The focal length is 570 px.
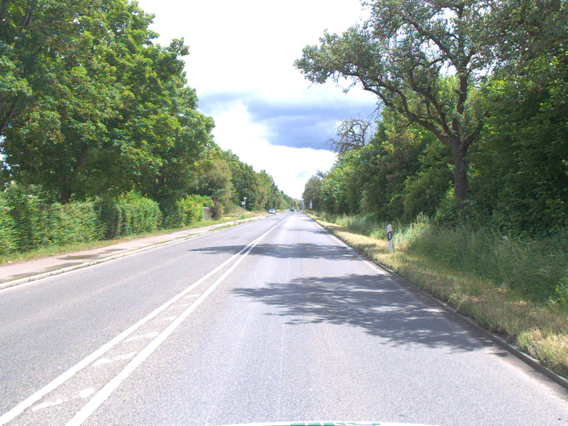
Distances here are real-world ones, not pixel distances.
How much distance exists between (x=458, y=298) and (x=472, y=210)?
11387 mm

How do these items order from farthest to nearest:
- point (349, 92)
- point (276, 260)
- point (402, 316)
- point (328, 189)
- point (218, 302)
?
point (328, 189) > point (349, 92) > point (276, 260) > point (218, 302) > point (402, 316)

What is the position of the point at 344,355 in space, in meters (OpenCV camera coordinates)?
(0.65, 1.44, 6.09)

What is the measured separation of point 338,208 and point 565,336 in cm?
6627

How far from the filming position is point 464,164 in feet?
70.8

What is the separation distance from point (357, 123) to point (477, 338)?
3652 cm

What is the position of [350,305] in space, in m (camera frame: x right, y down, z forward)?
(1.08, 1.44, 9.34)

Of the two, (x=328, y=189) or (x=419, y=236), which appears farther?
(x=328, y=189)

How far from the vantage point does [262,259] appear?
17.8 meters

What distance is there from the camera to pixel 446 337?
22.9ft

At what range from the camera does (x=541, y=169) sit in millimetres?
14488

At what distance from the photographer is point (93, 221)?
28.3 m

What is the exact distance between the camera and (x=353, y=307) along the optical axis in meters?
9.19

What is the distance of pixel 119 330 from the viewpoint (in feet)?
24.6

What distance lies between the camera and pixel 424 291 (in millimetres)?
10732

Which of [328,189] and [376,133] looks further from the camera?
[328,189]

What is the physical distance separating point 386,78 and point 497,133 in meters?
6.35

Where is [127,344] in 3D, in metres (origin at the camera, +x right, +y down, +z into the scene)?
(-1.77, 1.41, 6.56)

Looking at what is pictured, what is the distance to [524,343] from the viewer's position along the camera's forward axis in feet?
20.3

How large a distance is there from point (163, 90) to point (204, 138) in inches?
335

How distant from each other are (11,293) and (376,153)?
29734 mm

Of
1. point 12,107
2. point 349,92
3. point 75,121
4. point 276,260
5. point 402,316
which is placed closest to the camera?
point 402,316

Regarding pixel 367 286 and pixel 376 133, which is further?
pixel 376 133
